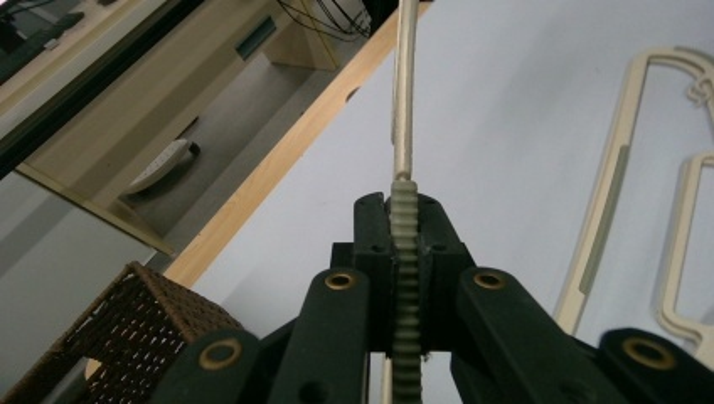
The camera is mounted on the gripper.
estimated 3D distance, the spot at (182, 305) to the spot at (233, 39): 137 cm
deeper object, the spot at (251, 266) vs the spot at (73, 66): The spot at (73, 66)
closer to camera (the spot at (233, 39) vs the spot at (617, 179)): The spot at (617, 179)
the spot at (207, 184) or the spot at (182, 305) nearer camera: The spot at (182, 305)
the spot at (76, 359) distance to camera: 33 cm
